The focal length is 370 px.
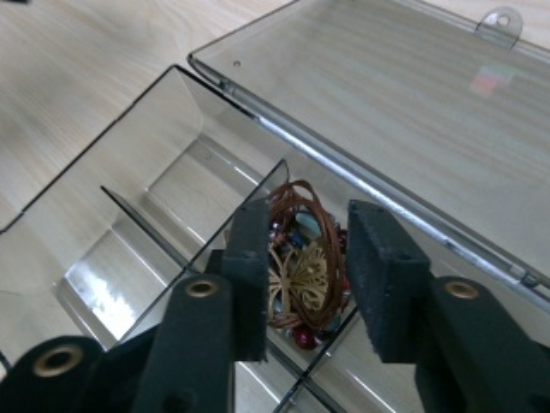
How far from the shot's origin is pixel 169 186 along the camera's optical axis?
0.189 metres

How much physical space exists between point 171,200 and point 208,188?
0.066 feet

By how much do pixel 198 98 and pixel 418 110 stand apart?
10.5 cm

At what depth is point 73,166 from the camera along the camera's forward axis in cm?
14.9

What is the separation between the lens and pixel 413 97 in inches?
7.23

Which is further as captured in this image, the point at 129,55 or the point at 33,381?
the point at 129,55

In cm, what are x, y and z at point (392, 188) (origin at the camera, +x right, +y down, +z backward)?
(3.8, -0.6, -12.0)

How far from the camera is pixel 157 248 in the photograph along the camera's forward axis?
17.8 centimetres

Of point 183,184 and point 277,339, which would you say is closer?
point 277,339

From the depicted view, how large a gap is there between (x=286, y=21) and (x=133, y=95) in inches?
3.96

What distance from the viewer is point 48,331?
0.571 ft

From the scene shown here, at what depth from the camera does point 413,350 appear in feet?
0.246

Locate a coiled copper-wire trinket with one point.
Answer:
(303, 258)

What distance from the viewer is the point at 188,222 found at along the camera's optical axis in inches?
7.07

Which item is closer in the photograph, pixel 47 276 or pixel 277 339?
pixel 277 339

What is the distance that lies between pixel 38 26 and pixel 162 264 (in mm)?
215

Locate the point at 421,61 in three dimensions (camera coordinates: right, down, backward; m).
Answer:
(0.075, -0.075, -0.191)

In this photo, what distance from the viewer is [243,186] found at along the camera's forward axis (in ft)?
0.595

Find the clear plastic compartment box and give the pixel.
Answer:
(83, 250)
